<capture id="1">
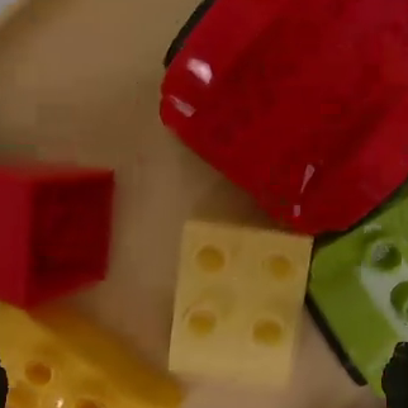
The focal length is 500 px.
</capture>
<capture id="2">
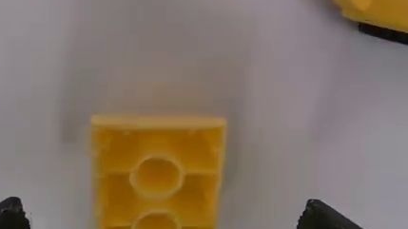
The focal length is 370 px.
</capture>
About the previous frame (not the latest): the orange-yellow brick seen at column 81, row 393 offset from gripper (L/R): 3.0 cm left
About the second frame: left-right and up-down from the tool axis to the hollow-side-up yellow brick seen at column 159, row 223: 0.1 cm left, then 0.2 cm down
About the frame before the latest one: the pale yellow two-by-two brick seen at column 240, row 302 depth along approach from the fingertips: 3.2 cm
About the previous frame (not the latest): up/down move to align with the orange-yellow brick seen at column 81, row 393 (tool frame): 3.6 cm down
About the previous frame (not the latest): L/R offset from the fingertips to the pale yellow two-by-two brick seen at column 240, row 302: 1.3 cm right
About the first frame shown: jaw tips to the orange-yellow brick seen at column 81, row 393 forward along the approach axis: 2.6 cm
